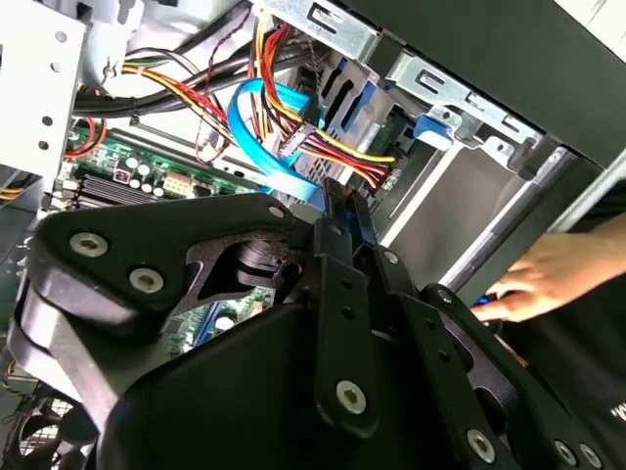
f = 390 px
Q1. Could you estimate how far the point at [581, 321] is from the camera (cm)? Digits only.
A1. 59.1

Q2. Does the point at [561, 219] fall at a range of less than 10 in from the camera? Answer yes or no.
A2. no

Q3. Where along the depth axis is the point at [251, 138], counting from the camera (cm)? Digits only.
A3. 15.4

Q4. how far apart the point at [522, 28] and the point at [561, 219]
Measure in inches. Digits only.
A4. 15.1

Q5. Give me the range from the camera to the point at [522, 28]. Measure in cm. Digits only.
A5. 13.7

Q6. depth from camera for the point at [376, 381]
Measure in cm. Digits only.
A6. 7.0

